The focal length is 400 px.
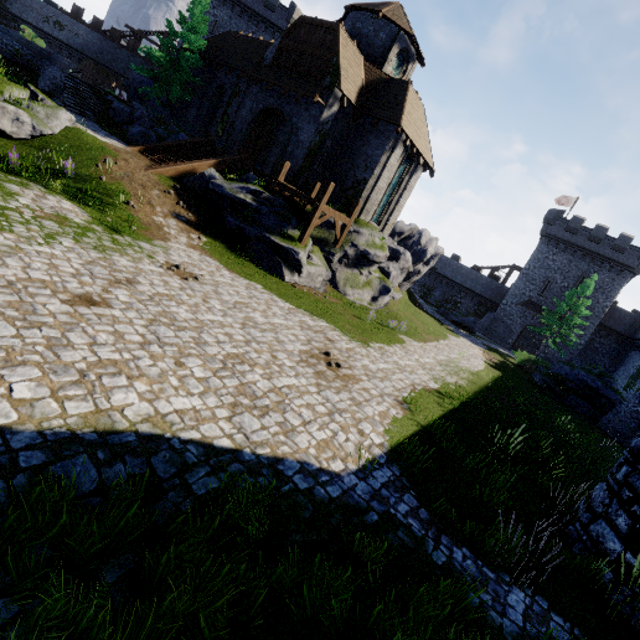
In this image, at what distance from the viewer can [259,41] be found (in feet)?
99.3

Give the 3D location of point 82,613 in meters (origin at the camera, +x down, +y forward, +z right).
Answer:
(2.39, 3.34, -1.93)

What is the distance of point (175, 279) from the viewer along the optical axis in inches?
450

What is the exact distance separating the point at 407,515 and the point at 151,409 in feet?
15.1

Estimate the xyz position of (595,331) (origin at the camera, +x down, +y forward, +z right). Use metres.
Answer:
(1.39, 46.28, 32.69)

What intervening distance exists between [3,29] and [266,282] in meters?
26.6

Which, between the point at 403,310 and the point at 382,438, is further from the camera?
the point at 403,310

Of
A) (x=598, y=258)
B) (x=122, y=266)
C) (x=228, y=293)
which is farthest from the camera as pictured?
(x=598, y=258)

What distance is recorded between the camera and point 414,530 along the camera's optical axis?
668 centimetres

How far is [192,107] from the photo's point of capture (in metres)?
31.5

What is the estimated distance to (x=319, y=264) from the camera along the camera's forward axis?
2021 cm

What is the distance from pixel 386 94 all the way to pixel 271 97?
276 inches

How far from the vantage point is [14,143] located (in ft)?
50.0

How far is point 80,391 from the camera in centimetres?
553

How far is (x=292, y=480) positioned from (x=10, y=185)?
12.4m

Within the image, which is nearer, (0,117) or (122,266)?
(122,266)

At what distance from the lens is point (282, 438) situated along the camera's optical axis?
6.96 metres

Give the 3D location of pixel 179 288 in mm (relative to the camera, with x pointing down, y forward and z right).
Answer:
(-869, 10917, -3842)

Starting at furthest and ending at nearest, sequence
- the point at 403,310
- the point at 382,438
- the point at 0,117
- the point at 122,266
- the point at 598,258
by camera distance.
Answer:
the point at 598,258
the point at 403,310
the point at 0,117
the point at 122,266
the point at 382,438

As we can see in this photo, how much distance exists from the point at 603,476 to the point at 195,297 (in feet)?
52.7

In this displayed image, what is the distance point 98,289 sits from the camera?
27.9 ft

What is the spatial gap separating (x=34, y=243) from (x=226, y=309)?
4.58 meters

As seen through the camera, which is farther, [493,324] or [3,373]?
[493,324]
